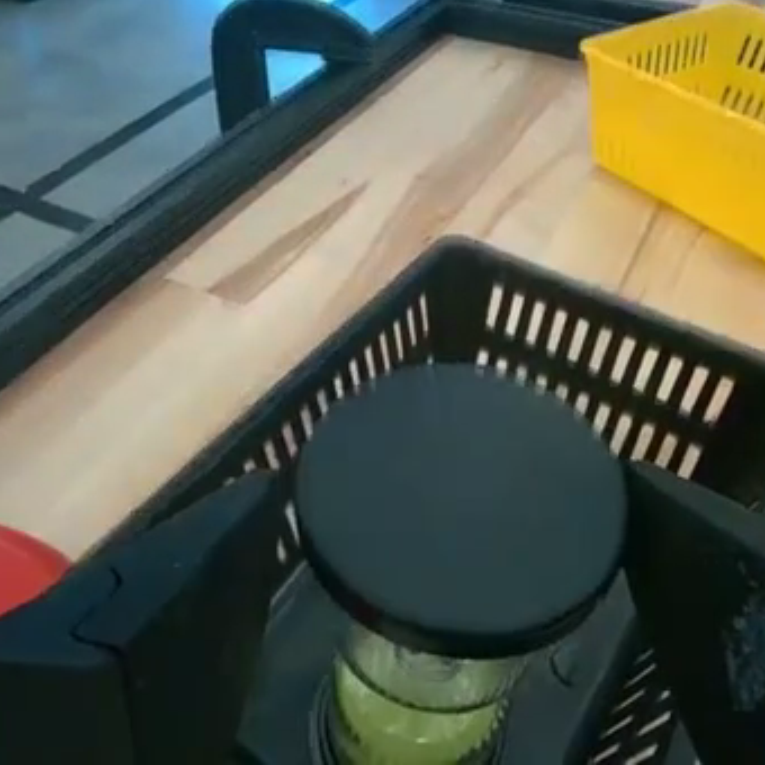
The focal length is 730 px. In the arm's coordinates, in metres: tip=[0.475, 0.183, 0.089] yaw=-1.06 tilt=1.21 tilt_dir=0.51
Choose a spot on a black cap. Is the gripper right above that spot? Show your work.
Black cap: pixel (453, 507)
Spot straight below the gripper: (457, 494)
Error right in the picture ≈ -0.001 m
Error up in the picture ≈ -0.011 m
Picture right, in the arm's axes = (cos(yaw), sin(yaw)) = (cos(-1.06), sin(-1.06)) = (0.489, -0.872)
Picture up, in the arm's axes = (-sin(yaw), cos(yaw)) = (0.872, 0.489)
Move = error right * picture right + error up * picture up = -0.001 * (0.489, -0.872) + (-0.011) * (0.872, 0.489) = (-0.010, -0.005) m
Target = tip + move = (0.475, 0.183) + (-0.010, -0.005) = (0.465, 0.178) m
Distance to move = sqrt((-0.010)^2 + (-0.005)^2) = 0.011 m
Lined up (within 0.02 m)? 0.011 < 0.02, so yes
